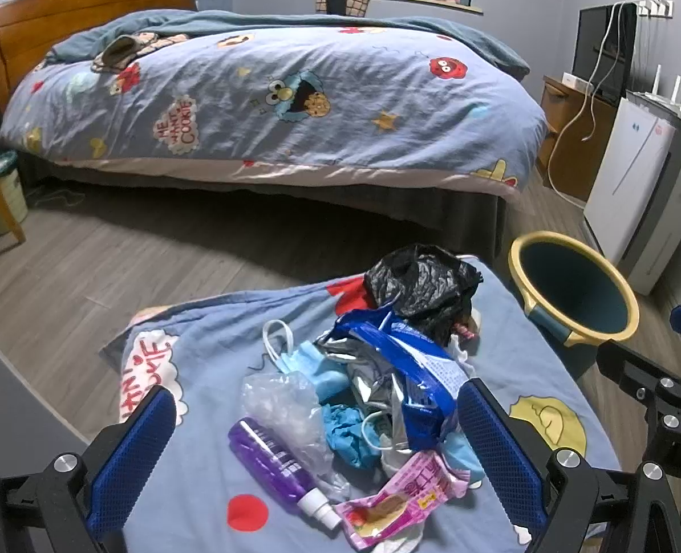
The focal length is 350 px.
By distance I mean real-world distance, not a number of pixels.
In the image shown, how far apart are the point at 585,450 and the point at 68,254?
128.0 cm

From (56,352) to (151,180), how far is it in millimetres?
586

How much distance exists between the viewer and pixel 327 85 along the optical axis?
0.654 meters

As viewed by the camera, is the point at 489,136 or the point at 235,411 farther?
the point at 489,136

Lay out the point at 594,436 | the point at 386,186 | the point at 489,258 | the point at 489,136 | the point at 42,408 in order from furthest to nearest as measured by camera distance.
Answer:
the point at 489,258 → the point at 386,186 → the point at 489,136 → the point at 594,436 → the point at 42,408

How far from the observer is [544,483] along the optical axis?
61 mm

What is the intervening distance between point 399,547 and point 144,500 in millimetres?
229

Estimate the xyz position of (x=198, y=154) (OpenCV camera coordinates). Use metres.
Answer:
(-0.346, -0.305, 0.781)

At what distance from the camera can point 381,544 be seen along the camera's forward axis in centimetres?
22.6

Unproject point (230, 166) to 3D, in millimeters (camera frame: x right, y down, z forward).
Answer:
(-255, -262, 770)

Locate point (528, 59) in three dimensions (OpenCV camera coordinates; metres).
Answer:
(1.621, -1.842, 2.244)

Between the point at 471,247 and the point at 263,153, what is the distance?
1.661 feet

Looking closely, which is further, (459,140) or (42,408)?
(459,140)

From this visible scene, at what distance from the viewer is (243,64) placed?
2.258 feet

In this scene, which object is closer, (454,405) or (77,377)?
(454,405)

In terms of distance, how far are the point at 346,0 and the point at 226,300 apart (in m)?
3.087

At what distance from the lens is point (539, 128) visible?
1.719 ft

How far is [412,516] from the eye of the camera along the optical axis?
0.764 feet

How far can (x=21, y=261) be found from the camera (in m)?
0.805

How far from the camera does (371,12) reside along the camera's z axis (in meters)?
2.448

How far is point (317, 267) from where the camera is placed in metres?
0.858

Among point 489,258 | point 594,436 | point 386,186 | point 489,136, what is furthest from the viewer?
point 489,258

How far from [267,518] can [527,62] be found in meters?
3.319
